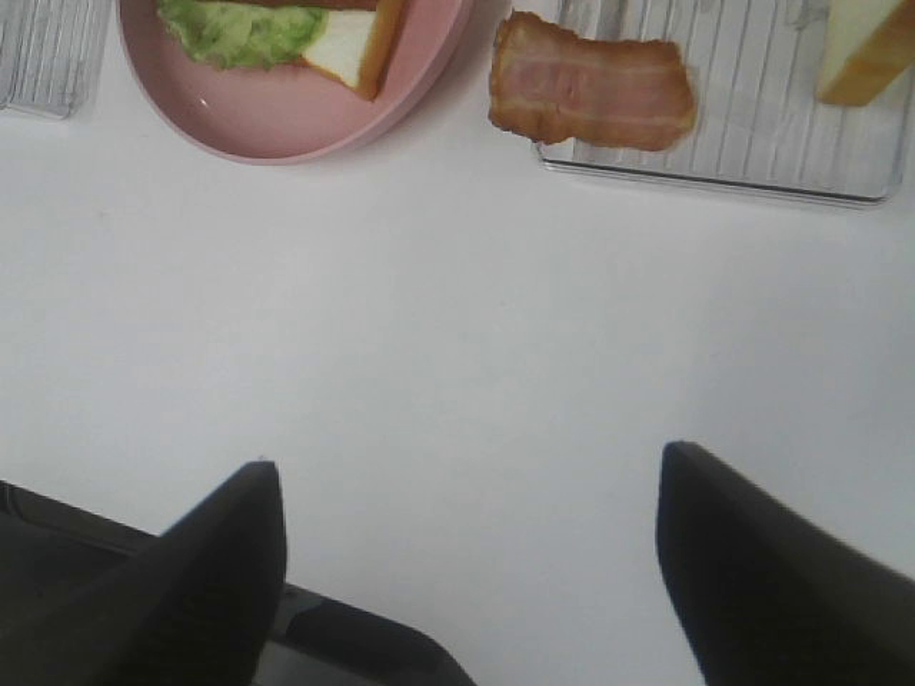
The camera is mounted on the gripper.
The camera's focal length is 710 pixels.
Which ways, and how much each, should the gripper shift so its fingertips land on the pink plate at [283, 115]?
3.3 inches left, then 1.5 inches up, then 11.2 inches forward
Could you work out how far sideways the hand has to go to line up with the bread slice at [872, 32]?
5.4 inches right
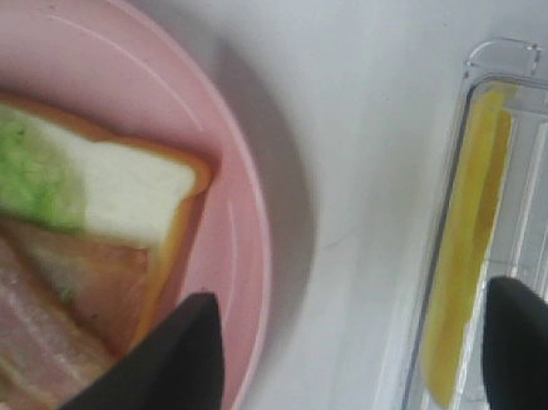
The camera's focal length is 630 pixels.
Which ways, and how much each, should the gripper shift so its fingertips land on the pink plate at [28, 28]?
4.4 inches left, then 1.5 inches up, then 5.3 inches forward
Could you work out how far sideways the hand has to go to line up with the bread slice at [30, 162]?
4.0 inches left
